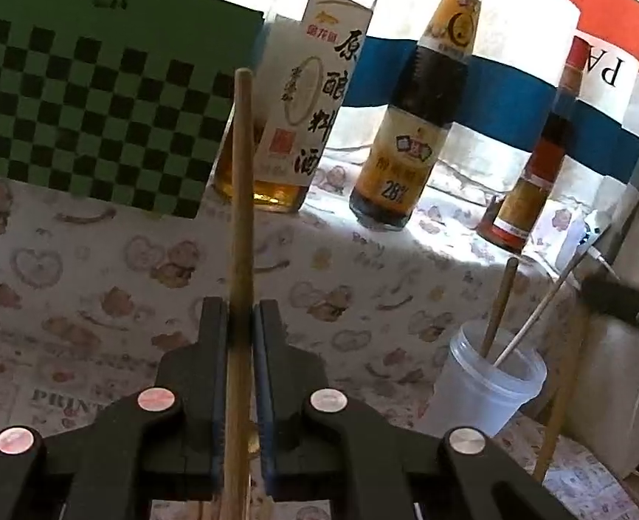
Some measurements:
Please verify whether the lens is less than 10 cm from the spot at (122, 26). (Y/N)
N.
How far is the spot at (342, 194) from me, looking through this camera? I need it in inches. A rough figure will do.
17 in.
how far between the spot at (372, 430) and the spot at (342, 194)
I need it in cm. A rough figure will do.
37 cm.
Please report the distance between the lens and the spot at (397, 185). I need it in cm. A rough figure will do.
39 cm.
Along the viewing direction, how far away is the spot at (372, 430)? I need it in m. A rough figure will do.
0.07 m.
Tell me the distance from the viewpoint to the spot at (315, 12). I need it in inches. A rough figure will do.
10 in.
